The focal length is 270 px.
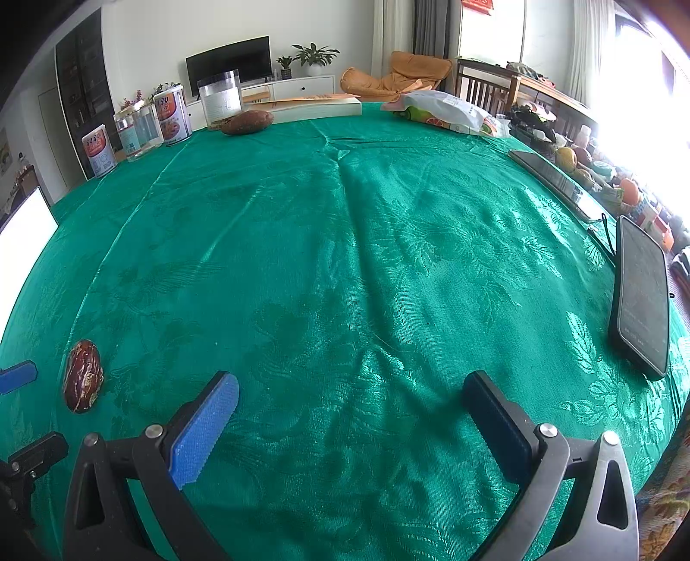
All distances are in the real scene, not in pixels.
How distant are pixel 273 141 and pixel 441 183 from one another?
22.7cm

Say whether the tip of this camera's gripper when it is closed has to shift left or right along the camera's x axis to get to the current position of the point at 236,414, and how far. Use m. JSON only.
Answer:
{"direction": "left", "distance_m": 0.051}

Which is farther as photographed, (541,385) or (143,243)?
(143,243)

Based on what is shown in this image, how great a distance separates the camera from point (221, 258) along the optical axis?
0.159m

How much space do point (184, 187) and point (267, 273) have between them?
191mm

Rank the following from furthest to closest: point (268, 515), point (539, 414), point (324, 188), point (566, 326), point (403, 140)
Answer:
point (403, 140), point (324, 188), point (566, 326), point (539, 414), point (268, 515)

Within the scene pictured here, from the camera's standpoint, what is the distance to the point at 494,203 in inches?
7.91

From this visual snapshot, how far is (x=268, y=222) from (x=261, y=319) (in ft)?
0.273

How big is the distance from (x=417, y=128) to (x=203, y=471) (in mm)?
443

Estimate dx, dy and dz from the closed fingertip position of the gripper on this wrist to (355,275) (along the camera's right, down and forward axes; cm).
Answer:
(0.3, -4.8, 1.8)

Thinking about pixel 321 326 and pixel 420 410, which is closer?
pixel 420 410

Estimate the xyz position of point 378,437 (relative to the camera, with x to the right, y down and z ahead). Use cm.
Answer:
(1.2, 5.6, 9.6)

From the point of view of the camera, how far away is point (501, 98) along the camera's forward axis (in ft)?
3.917

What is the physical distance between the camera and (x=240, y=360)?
0.117 meters

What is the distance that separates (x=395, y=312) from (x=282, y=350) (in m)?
0.058

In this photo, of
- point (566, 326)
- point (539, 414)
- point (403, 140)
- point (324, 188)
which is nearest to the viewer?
point (539, 414)

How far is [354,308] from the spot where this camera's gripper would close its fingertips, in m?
0.031

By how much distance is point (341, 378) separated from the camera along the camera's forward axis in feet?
0.365

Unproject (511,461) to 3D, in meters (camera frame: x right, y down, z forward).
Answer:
(0.051, 0.052, 0.060)

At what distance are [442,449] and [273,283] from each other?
120mm

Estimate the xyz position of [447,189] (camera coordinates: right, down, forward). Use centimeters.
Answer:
(8.8, -9.6, 21.1)

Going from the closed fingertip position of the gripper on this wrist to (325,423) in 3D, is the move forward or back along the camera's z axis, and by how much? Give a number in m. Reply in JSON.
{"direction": "back", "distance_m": 0.030}

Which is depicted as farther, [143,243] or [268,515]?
[143,243]

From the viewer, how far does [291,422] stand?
99mm

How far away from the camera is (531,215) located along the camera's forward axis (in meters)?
0.194

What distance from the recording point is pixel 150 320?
129 millimetres

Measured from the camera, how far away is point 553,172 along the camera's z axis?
259 mm
